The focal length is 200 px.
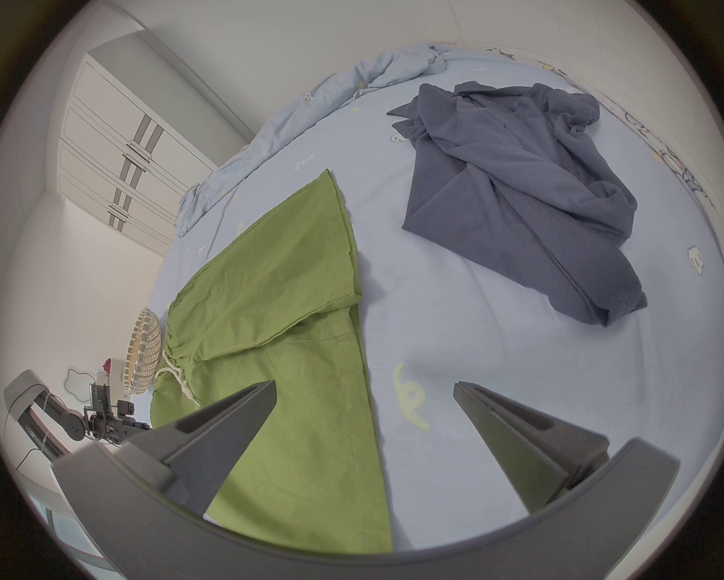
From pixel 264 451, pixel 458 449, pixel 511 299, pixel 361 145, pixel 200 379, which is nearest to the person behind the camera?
pixel 458 449

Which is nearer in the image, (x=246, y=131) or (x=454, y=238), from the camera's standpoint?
(x=454, y=238)

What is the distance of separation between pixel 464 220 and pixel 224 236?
0.49 meters

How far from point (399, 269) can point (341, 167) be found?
226mm

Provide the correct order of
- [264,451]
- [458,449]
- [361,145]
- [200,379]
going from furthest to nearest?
1. [361,145]
2. [200,379]
3. [264,451]
4. [458,449]

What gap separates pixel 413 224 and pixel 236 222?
16.61 inches

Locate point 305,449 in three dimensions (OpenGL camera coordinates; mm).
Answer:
(-49, -138, -137)

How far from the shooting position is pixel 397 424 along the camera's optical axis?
122mm

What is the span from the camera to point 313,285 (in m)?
0.18

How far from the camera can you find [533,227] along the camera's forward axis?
0.11 metres

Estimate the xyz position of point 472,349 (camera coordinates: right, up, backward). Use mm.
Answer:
(77, -41, -122)

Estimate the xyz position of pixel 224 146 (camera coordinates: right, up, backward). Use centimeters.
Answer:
(-95.8, 99.6, -98.6)

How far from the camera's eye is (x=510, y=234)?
0.400ft

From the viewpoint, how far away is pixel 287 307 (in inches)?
7.10

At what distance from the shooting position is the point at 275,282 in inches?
7.95

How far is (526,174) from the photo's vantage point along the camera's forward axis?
0.12 metres

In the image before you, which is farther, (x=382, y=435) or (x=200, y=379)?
(x=200, y=379)

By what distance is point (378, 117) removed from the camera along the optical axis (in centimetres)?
32.5

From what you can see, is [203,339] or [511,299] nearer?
[511,299]

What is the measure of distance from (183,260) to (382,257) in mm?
772

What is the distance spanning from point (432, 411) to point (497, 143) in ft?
0.80

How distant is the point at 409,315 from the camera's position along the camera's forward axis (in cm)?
15.1
